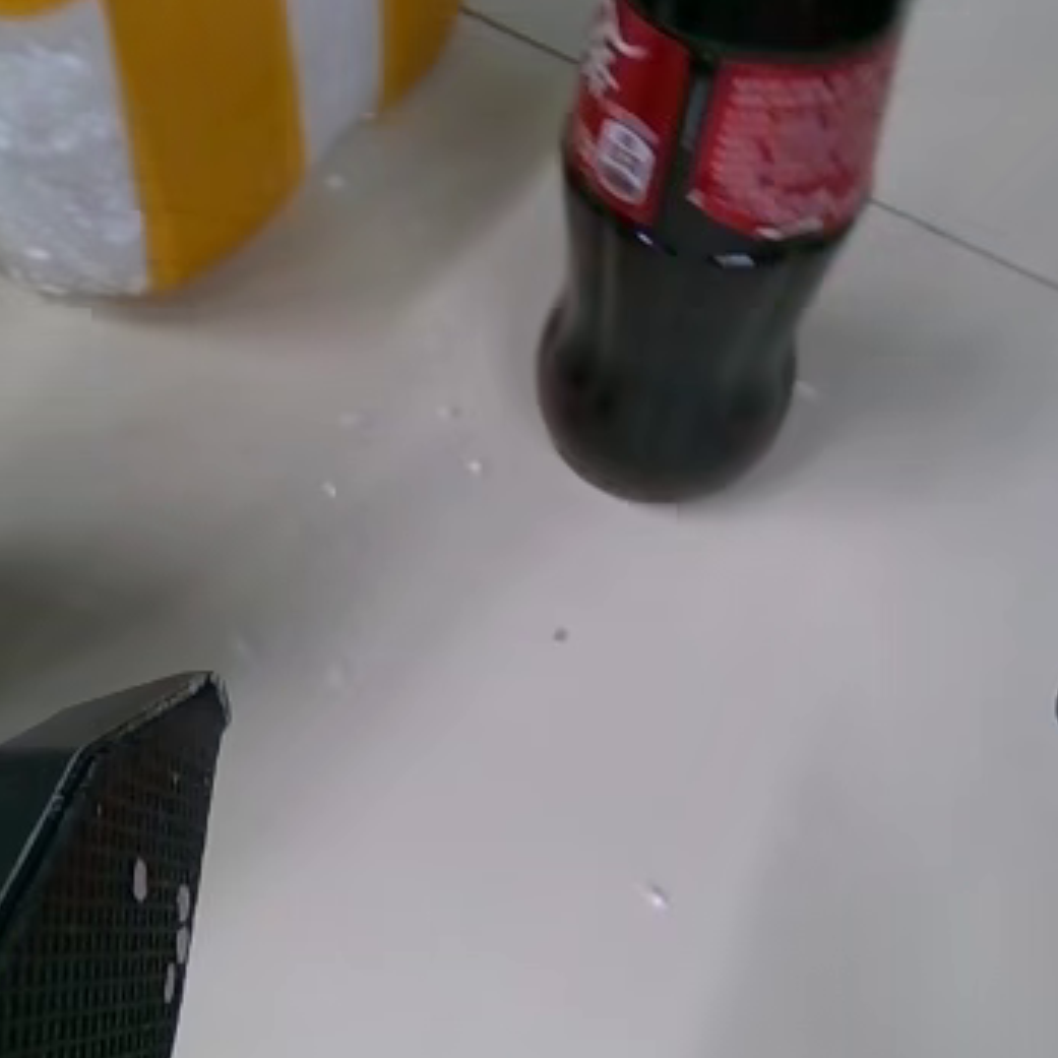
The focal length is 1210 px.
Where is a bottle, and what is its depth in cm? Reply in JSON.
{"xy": [721, 138], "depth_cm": 19.2}
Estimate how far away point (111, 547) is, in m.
0.266
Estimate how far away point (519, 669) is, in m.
0.258
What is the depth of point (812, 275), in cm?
22.4
